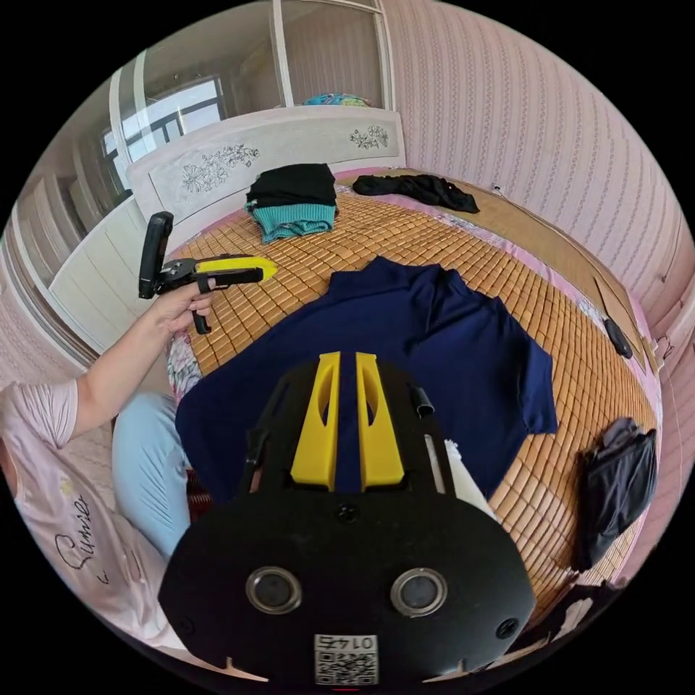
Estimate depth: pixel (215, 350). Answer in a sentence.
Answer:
From the lens, pixel (215, 350) is about 15.2 in away.
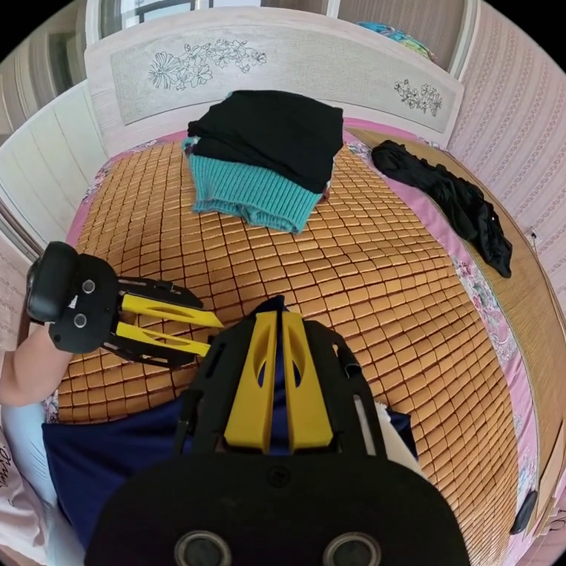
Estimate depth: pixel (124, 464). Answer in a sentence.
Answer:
From the lens, pixel (124, 464) is about 6.4 in away.
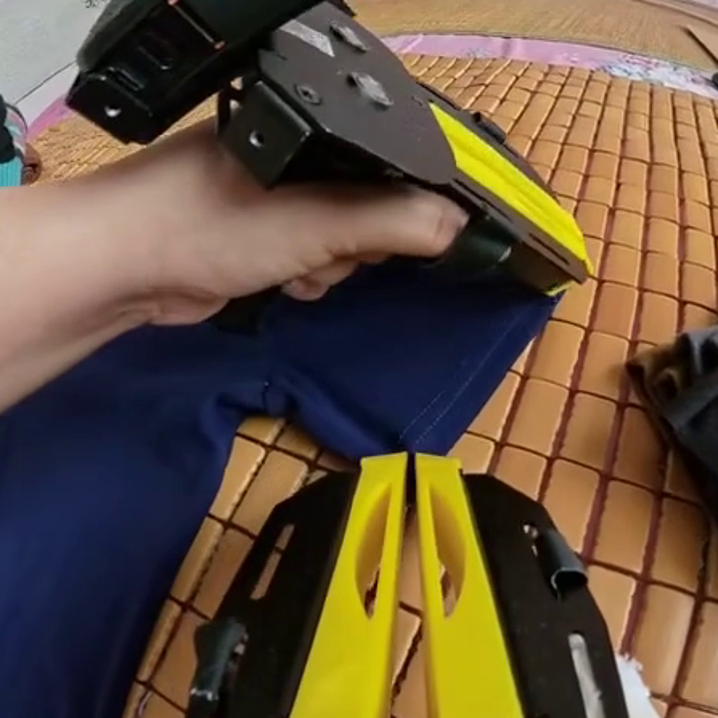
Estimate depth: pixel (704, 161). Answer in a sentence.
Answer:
From the lens, pixel (704, 161) is about 13.3 in away.
